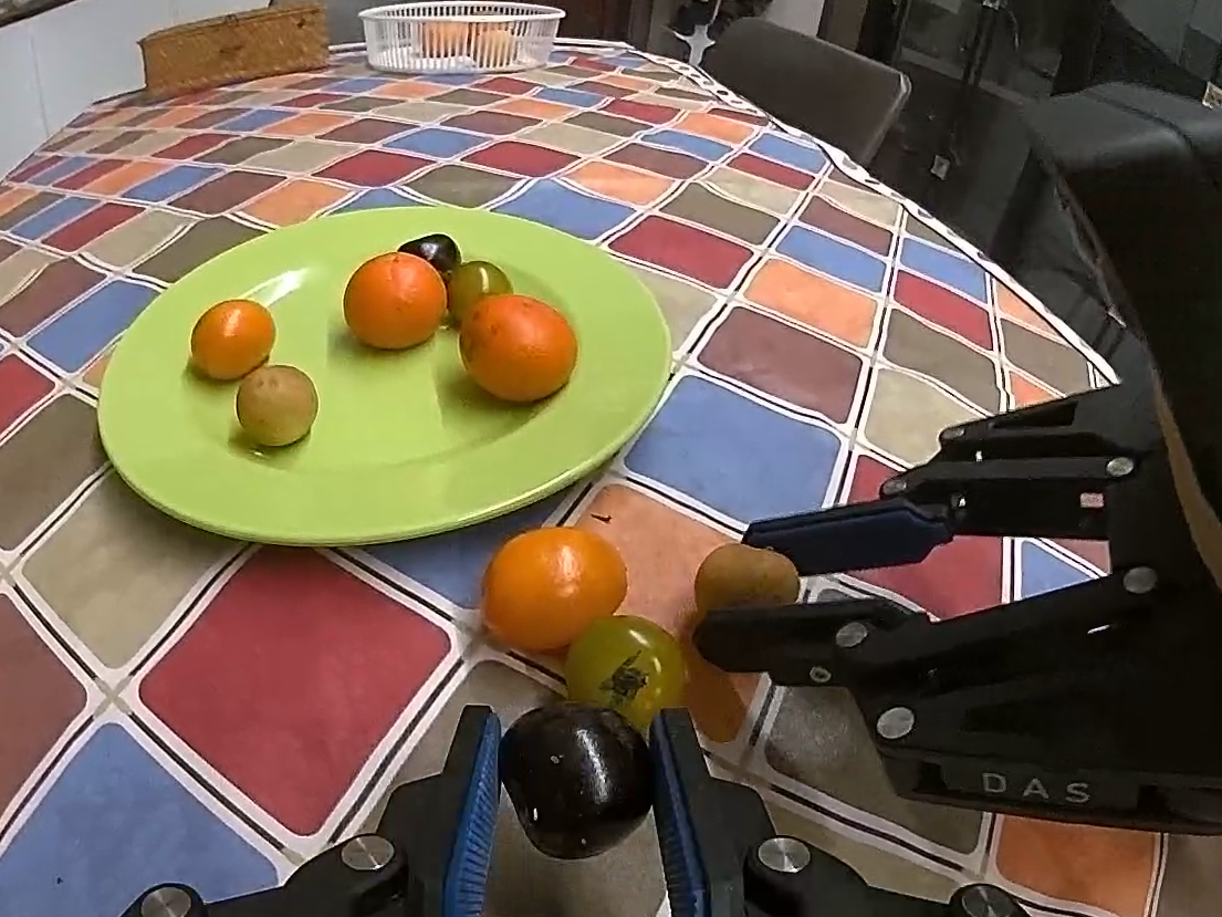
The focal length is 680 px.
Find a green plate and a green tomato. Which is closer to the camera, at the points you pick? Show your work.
Green plate: pixel (383, 489), depth ≈ 19.2 cm
Green tomato: pixel (625, 671), depth ≈ 15.2 cm
Comparison: 15.2 < 19.2
Answer: green tomato
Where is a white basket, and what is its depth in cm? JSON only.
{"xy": [460, 35], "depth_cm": 58.8}
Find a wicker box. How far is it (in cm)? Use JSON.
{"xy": [233, 52], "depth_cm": 61.0}
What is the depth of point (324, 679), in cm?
16.7
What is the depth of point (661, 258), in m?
0.337
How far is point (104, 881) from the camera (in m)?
0.123
